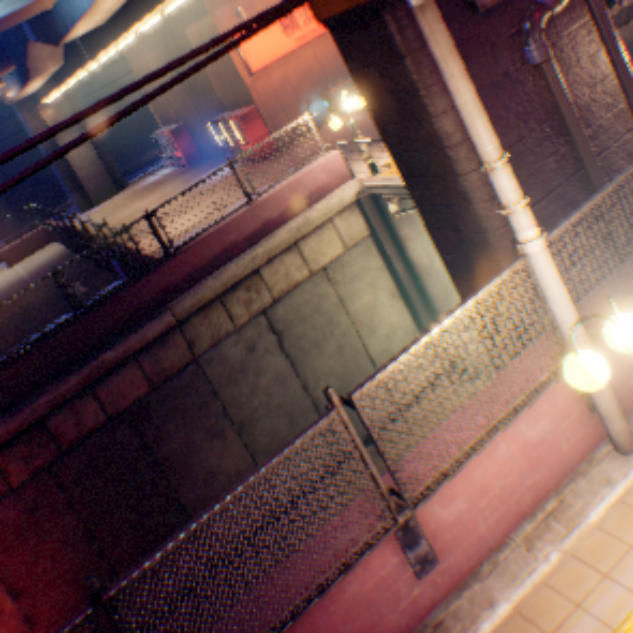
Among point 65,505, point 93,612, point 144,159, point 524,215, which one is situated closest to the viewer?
point 93,612

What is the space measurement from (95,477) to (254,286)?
5666mm

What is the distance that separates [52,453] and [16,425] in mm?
1115

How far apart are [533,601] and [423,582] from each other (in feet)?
2.82

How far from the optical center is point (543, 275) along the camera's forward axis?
6.56 metres

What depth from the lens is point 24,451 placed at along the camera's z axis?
15.1 m

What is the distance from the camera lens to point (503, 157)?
20.0 feet

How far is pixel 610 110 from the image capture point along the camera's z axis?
30.2 ft

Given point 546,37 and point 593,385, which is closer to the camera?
point 593,385

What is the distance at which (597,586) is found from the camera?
6480mm

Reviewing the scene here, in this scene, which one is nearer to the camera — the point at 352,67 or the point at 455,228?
the point at 352,67

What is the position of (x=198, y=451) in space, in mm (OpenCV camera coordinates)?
(-2913, 3071, 17228)

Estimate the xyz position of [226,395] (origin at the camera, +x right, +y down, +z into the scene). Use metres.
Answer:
(-2.27, 1.79, 17.34)

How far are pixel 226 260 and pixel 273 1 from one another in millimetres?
12996

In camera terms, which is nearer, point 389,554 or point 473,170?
point 389,554

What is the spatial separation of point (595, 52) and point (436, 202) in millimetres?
2794

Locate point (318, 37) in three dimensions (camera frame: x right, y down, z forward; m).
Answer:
(0.14, -10.84, 25.38)

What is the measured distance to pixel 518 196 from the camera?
245 inches

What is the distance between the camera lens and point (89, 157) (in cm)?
3463

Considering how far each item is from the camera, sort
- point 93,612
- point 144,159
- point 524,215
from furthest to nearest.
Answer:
point 144,159, point 524,215, point 93,612

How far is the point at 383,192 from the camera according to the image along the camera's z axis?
17.2 meters

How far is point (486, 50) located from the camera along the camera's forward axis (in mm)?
8073

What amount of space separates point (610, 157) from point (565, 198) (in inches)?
37.0
